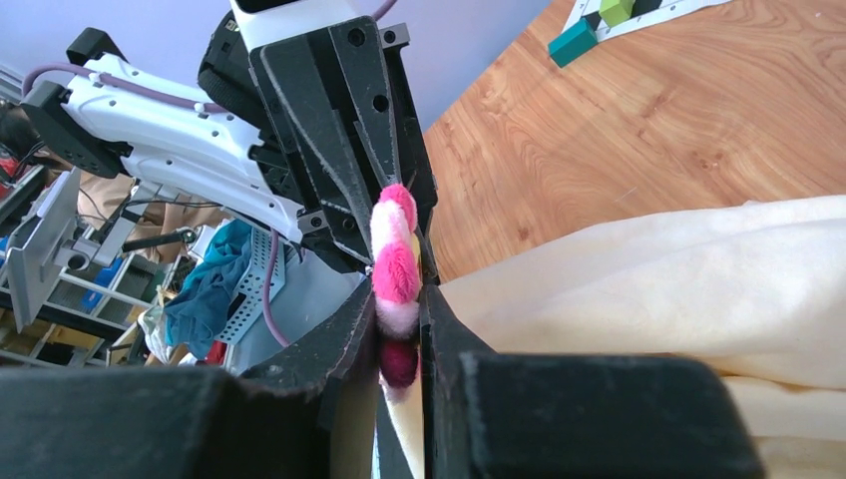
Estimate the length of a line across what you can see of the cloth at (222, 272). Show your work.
True size ≈ 25.1 cm
Endpoints: (178, 343), (250, 229)
Apparent size = √((250 − 178)² + (343 − 229)²) = 135 px
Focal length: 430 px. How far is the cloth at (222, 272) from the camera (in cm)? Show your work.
Distance = focal length × true size ÷ apparent size = 430 × 25.1 ÷ 135 = 79.9 cm
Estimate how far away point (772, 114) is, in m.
0.309
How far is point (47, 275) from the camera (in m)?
0.771
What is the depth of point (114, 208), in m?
0.781
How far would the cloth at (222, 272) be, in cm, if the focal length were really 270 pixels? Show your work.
Distance = focal length × true size ÷ apparent size = 270 × 25.1 ÷ 135 = 50.2 cm
